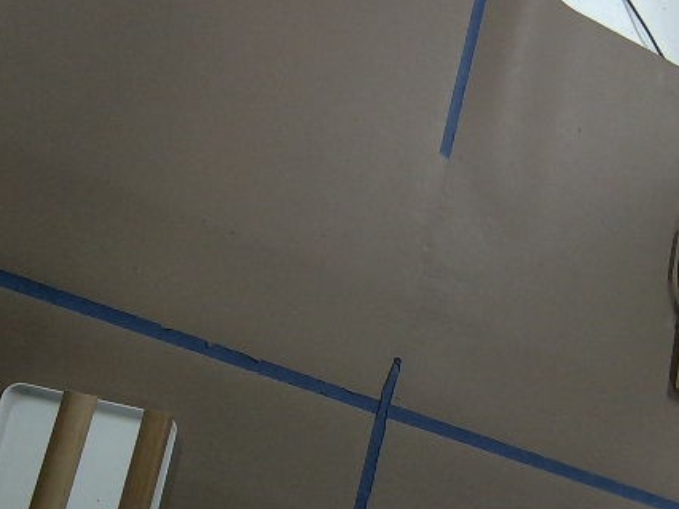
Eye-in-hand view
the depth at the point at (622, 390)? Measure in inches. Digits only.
24.2
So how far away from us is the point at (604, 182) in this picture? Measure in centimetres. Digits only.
65.6
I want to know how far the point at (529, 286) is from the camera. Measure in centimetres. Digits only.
60.1
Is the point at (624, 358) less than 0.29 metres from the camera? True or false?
False
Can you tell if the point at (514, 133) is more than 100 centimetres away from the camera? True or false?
False
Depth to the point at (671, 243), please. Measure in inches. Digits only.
26.4
